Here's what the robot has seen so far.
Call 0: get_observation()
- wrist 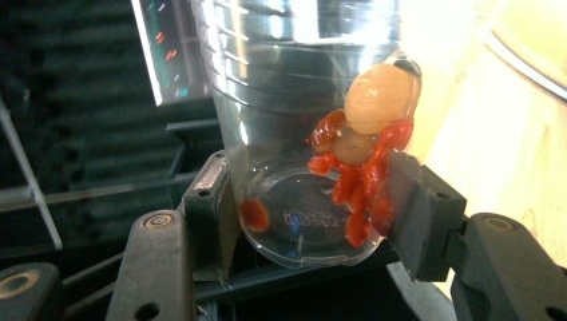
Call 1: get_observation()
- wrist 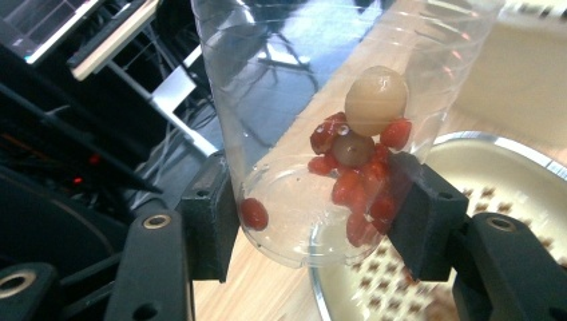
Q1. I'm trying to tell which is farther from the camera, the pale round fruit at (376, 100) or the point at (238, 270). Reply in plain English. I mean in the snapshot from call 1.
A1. From the camera's viewpoint, the farther of the pale round fruit at (376, 100) and the point at (238, 270) is the point at (238, 270).

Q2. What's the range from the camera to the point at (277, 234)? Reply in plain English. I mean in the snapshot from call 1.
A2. The point at (277, 234) is at a depth of 0.09 m.

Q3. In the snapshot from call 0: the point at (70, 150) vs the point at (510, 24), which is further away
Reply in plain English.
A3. Checking the point at (70, 150) against the point at (510, 24), the farther from the camera turns out to be the point at (70, 150).

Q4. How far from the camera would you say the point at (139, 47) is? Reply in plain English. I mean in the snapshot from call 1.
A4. Looking through the camera, the point at (139, 47) is about 1.64 m away.

